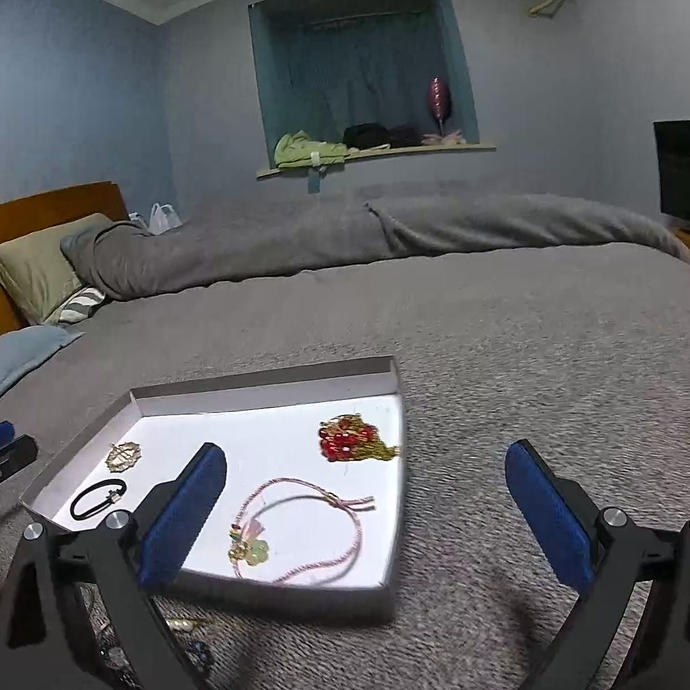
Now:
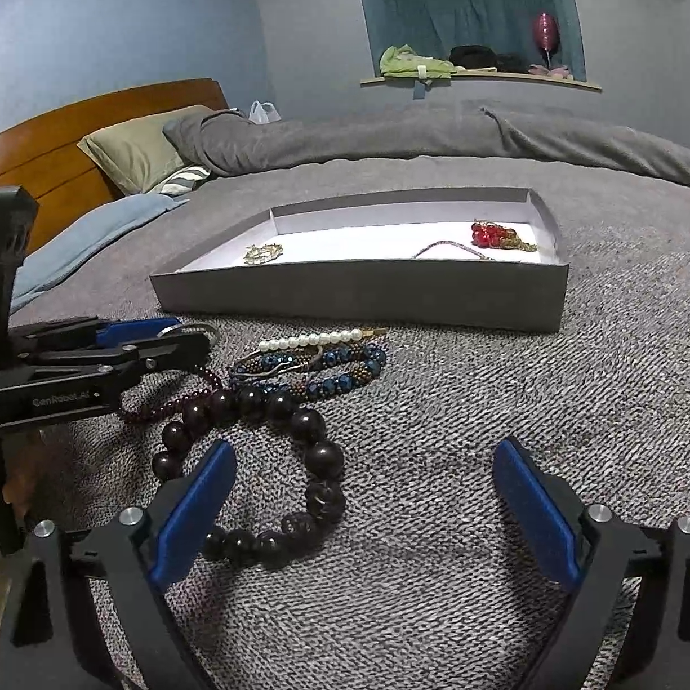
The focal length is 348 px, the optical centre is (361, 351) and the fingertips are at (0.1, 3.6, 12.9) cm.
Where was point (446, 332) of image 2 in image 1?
[271, 623]
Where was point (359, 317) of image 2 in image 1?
[191, 600]
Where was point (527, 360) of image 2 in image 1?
[347, 670]
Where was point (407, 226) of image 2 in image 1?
[269, 410]
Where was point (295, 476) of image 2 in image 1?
out of view
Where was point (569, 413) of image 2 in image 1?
out of view
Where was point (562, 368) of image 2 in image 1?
[386, 678]
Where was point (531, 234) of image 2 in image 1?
[396, 417]
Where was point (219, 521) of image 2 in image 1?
out of view
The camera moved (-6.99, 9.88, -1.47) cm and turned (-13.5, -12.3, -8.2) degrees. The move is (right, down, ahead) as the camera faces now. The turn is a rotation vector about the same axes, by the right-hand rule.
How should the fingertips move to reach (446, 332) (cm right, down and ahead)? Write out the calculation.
In image 1: (271, 623)
Lens distortion: too large to triangulate
Depth: about 16.6 cm
Right of the camera: about 4.2 cm
Down from the camera: about -1.0 cm
From the fingertips = (right, down, depth) - fingertips = (4.2, -1.0, 16.6) - (0.1, 3.6, 12.9) = (4.1, -4.6, 3.7) cm
If I closed now, would that point be between the fingertips? no
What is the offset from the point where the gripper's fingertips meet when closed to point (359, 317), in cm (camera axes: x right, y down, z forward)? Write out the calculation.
In image 1: (191, 600)
Lens distortion: too large to triangulate
Depth: about 18.9 cm
Right of the camera = (x - centre x) * depth / focal length = (359 - 361) * 18.9 / 348 = -0.1 cm
Down from the camera = (y - centre y) * depth / focal length = (317 - 351) * 18.9 / 348 = -1.8 cm
From the fingertips = (right, down, depth) - fingertips = (-0.1, -1.8, 18.9) - (0.1, 3.6, 12.9) = (-0.2, -5.4, 6.0) cm
If I closed now, would that point be between the fingertips? no
